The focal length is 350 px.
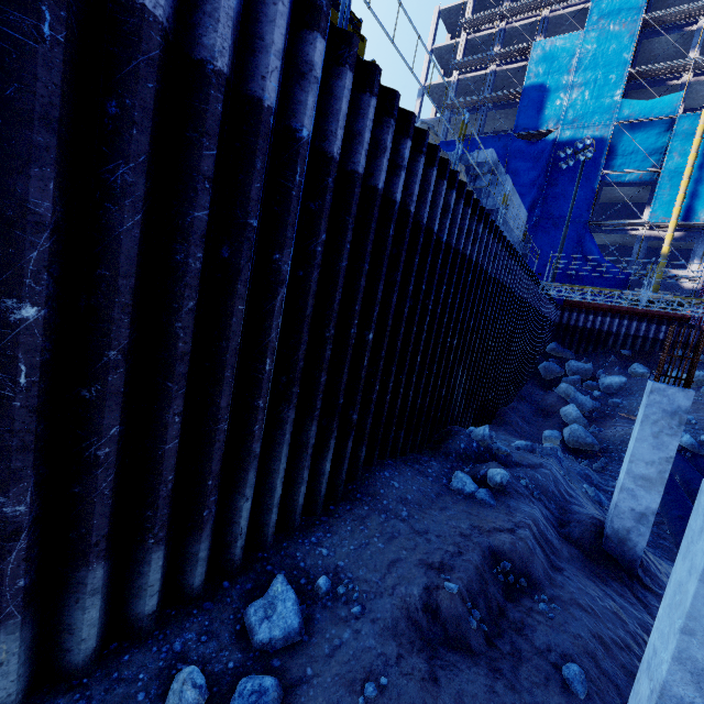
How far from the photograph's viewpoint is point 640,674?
10.5 ft

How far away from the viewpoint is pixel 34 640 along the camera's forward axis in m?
2.69

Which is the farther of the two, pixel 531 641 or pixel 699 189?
pixel 699 189

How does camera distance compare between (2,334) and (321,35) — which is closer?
(2,334)

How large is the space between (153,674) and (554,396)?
67.6ft

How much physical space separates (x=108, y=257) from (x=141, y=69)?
1.26 m

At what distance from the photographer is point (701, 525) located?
111 inches

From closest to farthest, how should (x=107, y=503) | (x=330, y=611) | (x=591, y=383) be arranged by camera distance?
1. (x=107, y=503)
2. (x=330, y=611)
3. (x=591, y=383)

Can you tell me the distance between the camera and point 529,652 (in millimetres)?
4391

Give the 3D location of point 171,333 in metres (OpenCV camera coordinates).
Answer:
(-1.52, -0.15, 2.95)

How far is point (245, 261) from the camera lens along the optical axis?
332 centimetres

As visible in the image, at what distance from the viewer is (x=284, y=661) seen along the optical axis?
341cm

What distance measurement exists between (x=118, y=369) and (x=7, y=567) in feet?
4.77

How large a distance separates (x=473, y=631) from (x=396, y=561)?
1.14 meters

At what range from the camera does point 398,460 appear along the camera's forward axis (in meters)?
7.55

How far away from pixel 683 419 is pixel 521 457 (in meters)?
3.55

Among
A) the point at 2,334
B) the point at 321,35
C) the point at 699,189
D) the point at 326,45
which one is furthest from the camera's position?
the point at 699,189

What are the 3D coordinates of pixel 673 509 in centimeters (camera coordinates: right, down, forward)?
(756, 371, 827)

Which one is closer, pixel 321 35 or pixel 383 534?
pixel 321 35

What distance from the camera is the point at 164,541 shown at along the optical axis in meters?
3.29

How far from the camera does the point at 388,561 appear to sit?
15.4 ft

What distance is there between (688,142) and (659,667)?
124 ft

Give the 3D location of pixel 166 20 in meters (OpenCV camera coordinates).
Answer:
(-1.28, -2.28, 2.42)
